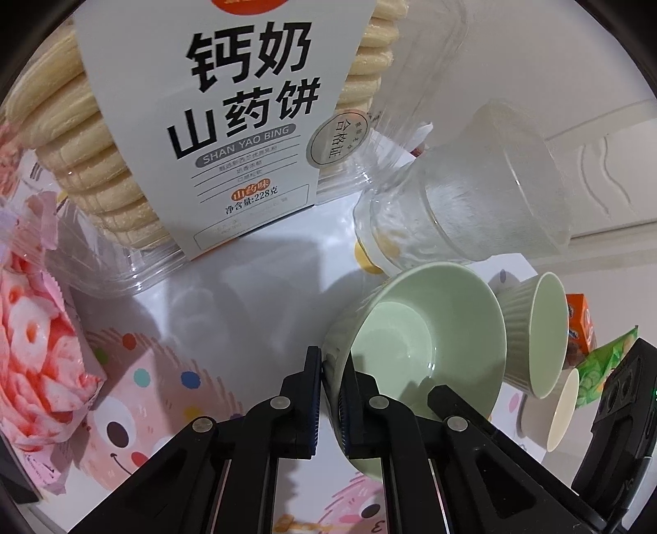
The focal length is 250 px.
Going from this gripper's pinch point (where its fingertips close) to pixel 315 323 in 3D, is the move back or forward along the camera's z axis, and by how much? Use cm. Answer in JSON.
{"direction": "forward", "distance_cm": 2.4}

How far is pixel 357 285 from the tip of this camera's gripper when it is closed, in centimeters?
5.4

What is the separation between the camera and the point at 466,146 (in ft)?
0.250

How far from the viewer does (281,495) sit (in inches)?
5.35

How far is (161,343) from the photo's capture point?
12.2 centimetres

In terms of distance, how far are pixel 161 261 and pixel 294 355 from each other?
0.323 feet

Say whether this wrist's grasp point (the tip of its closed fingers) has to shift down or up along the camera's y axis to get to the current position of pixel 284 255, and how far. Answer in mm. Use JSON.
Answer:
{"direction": "up", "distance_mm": 55}

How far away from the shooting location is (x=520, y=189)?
0.064 meters

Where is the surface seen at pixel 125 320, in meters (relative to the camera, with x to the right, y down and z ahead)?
(-0.123, 0.019, 0.115)

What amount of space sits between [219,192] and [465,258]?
123mm

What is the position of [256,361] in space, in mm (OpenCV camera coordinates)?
(-44, 43, 141)

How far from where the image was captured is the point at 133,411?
110 millimetres

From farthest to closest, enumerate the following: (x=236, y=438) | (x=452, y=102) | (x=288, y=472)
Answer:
(x=452, y=102), (x=288, y=472), (x=236, y=438)

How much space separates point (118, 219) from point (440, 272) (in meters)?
0.156

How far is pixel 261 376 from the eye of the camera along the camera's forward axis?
141mm

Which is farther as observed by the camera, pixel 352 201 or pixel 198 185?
pixel 352 201

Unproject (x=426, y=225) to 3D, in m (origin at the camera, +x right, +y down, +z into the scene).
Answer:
(0.047, -0.031, 0.116)

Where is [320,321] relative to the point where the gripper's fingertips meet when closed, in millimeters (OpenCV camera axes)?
(-6, -15, 25)

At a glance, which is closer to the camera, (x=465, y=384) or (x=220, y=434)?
(x=220, y=434)

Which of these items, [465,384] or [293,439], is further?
[465,384]

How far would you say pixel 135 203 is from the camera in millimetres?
75

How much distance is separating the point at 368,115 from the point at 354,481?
240mm

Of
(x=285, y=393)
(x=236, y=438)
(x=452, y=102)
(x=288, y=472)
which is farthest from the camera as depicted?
(x=452, y=102)

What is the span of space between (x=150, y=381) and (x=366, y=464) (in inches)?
5.13

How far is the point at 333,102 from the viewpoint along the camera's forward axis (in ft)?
0.273

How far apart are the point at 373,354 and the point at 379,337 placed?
0.038 ft

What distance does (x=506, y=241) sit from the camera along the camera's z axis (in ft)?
0.298
